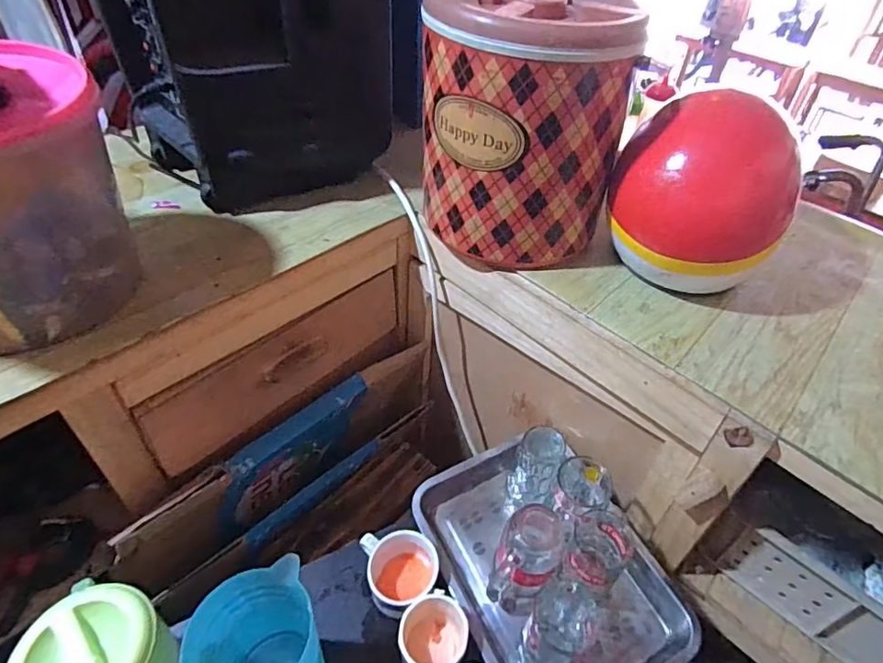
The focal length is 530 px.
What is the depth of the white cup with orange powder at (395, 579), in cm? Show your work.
Endpoints: (397, 530), (397, 618)
True size ≈ 11.2 cm
Size in the image = 618 - 530 = 88 px
Distance = focal length * true size / size in the image = 530 * 11.2 / 88 = 67.5 cm
